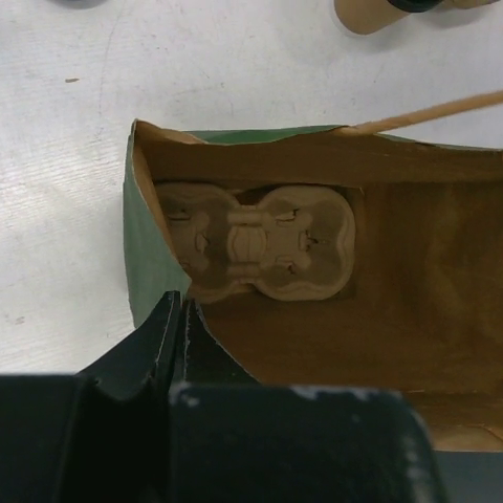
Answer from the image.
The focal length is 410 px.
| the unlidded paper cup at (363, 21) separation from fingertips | 39.9 centimeters. |
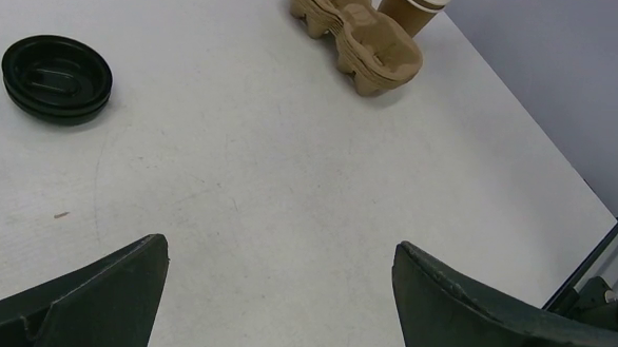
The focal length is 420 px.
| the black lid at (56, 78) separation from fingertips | 35.3 centimeters. |
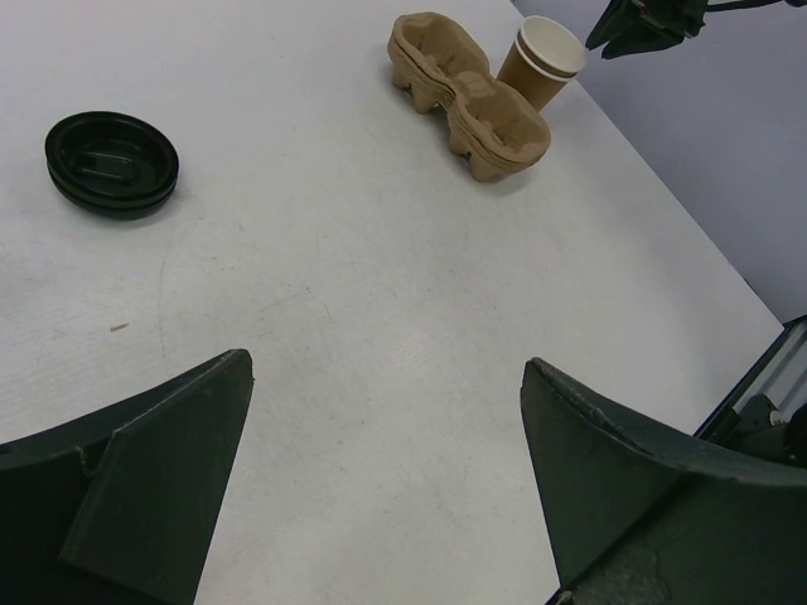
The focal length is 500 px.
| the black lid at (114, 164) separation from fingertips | 35.4 centimeters. |
